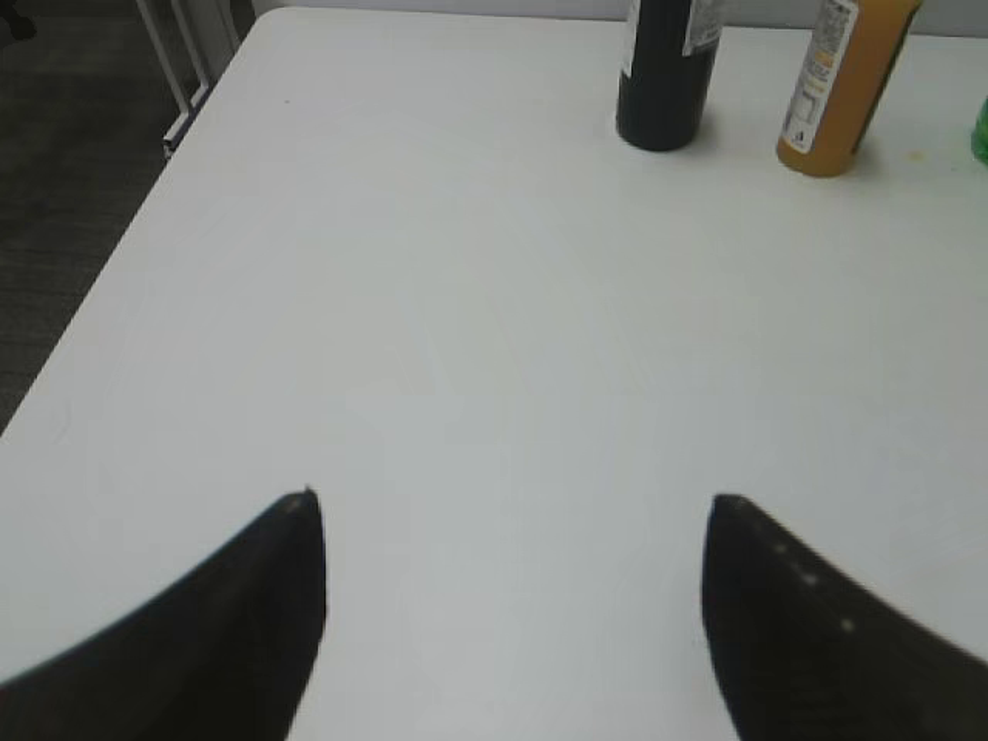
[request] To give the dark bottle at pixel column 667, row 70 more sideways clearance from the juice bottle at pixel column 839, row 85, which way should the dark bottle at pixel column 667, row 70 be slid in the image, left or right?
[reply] left
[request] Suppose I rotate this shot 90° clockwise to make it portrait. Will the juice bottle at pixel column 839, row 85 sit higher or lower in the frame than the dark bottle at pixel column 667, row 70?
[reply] lower
